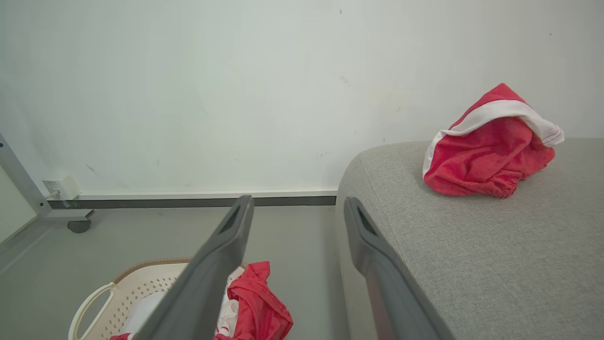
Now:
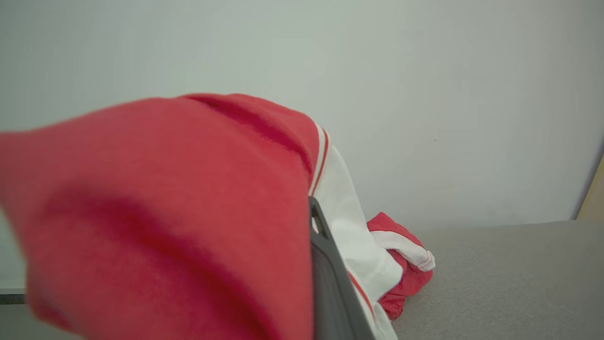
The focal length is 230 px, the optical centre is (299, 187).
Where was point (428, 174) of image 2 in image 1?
[536, 77]
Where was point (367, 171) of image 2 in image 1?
[459, 73]
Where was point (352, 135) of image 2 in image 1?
[446, 27]
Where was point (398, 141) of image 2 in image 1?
[503, 34]
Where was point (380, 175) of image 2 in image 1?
[474, 79]
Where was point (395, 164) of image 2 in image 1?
[495, 64]
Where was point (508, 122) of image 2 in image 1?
out of view
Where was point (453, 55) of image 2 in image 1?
out of view
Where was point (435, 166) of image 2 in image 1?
[546, 68]
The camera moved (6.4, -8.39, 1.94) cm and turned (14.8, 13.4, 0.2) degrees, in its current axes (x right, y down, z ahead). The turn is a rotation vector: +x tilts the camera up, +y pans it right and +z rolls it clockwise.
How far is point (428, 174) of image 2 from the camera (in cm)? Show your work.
In image 1: (536, 77)
Lens distortion: too large to triangulate
Depth by eye ≈ 77.8 cm
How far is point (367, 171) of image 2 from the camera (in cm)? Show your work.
In image 1: (459, 73)
Lens distortion: too large to triangulate
Depth by eye ≈ 73.6 cm
